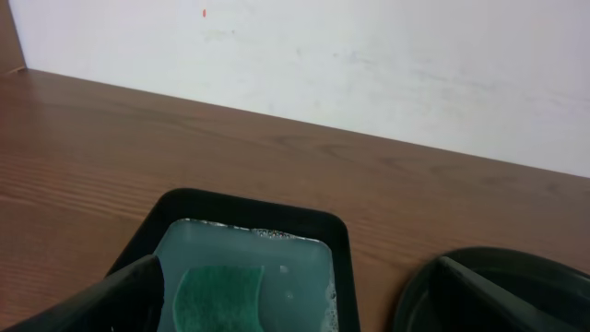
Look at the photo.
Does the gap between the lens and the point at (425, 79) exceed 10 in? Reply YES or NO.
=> YES
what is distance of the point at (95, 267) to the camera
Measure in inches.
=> 10.3 in
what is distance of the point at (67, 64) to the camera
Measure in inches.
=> 22.7 in
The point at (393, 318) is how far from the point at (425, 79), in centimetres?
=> 43.3 cm
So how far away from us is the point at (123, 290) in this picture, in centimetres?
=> 7.4 cm
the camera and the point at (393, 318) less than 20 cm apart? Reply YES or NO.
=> NO
